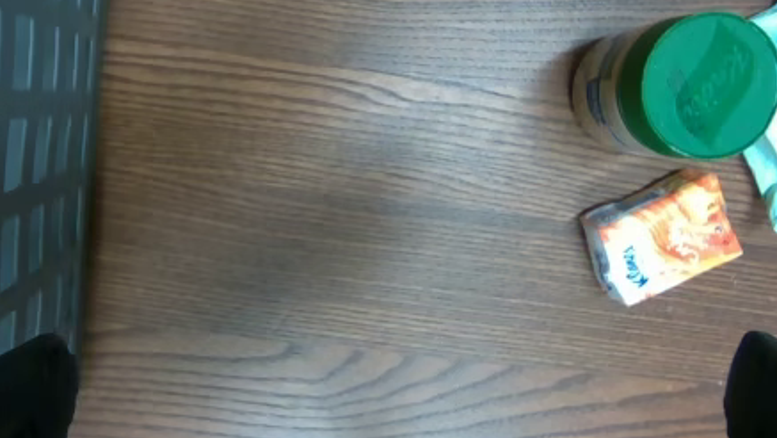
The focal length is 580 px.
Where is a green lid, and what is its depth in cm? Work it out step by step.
Pixel: (703, 73)
Edge pixels: (699, 15), (699, 157)
Apparent span = 157 - 15 = 142 px
True span ≈ 5.9 cm
Distance from the camera = focal length × true span / apparent span = 580 × 5.9 / 142 = 24.1 cm
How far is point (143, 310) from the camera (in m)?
0.333
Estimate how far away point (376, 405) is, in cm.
34.5
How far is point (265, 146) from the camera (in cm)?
32.9
